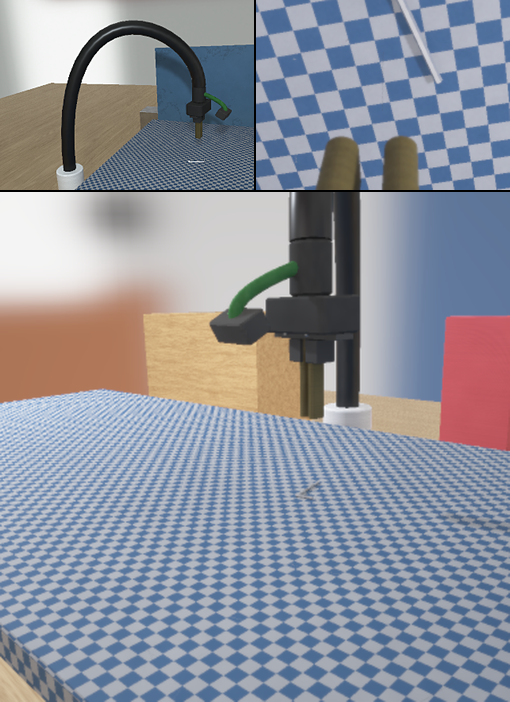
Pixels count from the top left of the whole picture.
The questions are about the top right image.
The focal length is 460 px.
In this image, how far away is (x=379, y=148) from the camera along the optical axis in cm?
22.9

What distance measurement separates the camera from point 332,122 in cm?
22.1

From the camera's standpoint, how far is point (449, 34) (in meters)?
0.193

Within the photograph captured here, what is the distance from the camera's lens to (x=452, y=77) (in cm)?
20.5

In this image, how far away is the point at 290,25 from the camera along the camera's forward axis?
19.3 cm

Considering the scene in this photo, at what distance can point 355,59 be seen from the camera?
0.201 m

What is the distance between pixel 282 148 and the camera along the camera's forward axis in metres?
0.231
